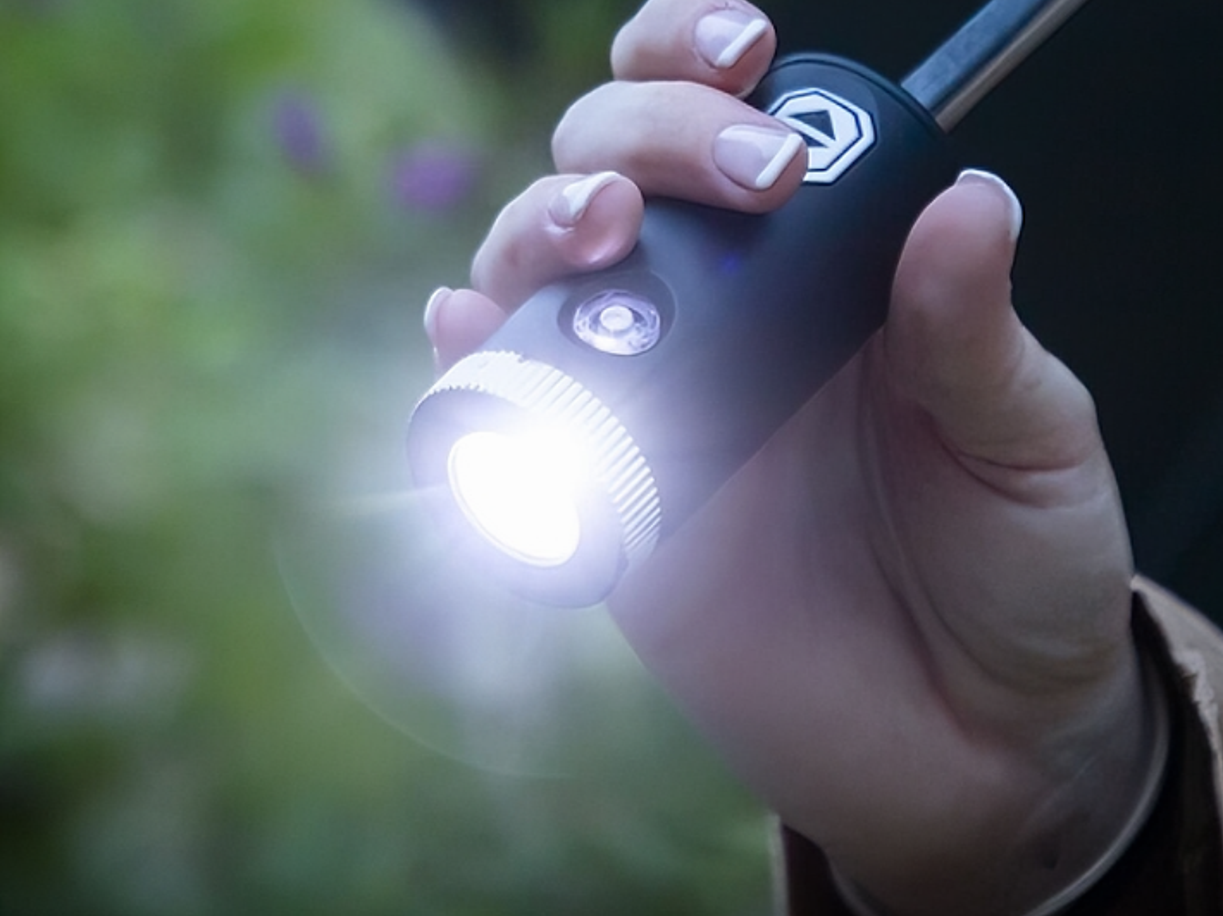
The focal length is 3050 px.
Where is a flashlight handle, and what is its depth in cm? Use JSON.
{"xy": [753, 283], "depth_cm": 52.3}
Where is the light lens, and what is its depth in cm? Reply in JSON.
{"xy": [517, 493], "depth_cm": 52.6}
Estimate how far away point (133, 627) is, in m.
0.71
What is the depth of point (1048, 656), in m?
0.62
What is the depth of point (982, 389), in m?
0.57
